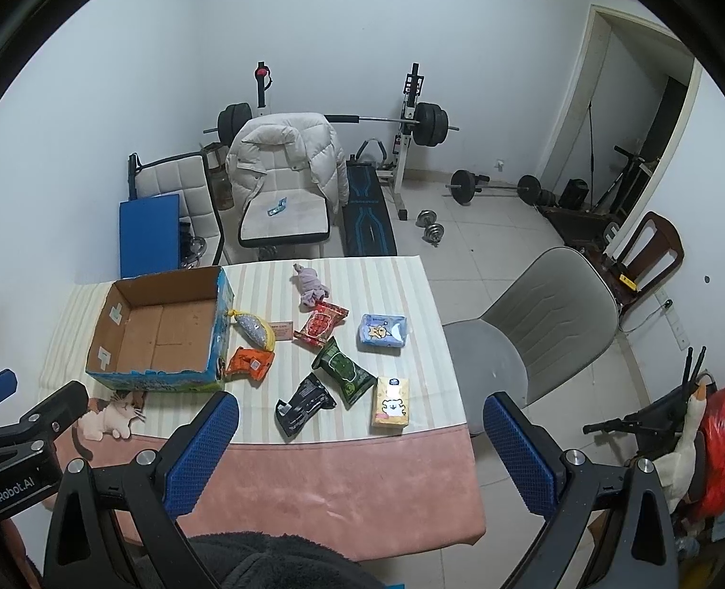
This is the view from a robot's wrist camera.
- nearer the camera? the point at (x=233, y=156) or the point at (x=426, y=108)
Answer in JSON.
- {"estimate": "point at (x=233, y=156)"}
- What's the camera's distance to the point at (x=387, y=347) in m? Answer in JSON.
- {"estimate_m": 0.63}
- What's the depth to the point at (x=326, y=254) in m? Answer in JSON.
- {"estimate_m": 1.79}
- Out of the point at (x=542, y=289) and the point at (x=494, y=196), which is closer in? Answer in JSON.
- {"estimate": "point at (x=542, y=289)"}
